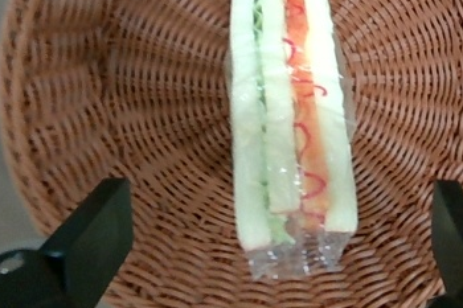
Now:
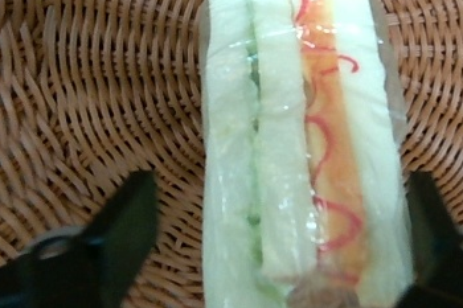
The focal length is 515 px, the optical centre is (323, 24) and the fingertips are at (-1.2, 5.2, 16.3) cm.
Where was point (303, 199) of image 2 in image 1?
[292, 168]
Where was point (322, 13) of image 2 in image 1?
[304, 59]
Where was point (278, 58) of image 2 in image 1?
[277, 87]
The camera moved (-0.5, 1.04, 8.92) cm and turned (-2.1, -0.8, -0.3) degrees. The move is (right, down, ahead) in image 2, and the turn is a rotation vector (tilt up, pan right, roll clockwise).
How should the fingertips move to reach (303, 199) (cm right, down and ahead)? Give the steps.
In image 1: (292, 168)
Lens distortion: small
With the camera's turn undone = (292, 168) rotated by (2.1, 0.8, 0.3) degrees = (299, 148)
Shift in y = 148 - 199 = -51 px
Pixels from centre = 148 - 24 = 124 px
Depth = (focal length * move down - pixels from centre * move ahead) / shift = (515 * 1.04 - 124 * 8.92) / (-51) = (535.6 - 1106.08) / (-51) = -570.48 / (-51) = 11.2 cm
Right of the camera = (x - centre x) * depth / focal length = (303 - 323) * 11.2 / 515 = -0.4 cm
Down from the camera = (y - centre y) * depth / focal length = (199 - 24) * 11.2 / 515 = 3.8 cm
Offset = (right, down, depth) - fingertips = (-0.4, 3.8, 11.2) - (-1.2, 5.2, 16.3) = (0.8, -1.4, -5.1) cm
Between the fingers? no
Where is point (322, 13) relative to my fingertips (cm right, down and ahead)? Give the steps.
In image 1: (304, 59)
Lens distortion: small
With the camera's turn undone = (304, 59) rotated by (2.1, 0.8, 0.3) degrees = (311, 40)
Shift in y = 40 - 13 = 27 px
Pixels from centre = 40 - 24 = 16 px
Depth = (focal length * move down - pixels from centre * move ahead) / shift = (515 * 1.04 - 16 * 8.92) / 27 = (535.6 - 142.72) / 27 = 392.88 / 27 = 14.6 cm
Right of the camera = (x - centre x) * depth / focal length = (322 - 323) * 14.6 / 515 = 0.0 cm
Down from the camera = (y - centre y) * depth / focal length = (13 - 24) * 14.6 / 515 = -0.3 cm
Offset = (right, down, depth) - fingertips = (0.0, -0.3, 14.6) - (-1.2, 5.2, 16.3) = (1.2, -5.5, -1.7) cm
Between the fingers? no
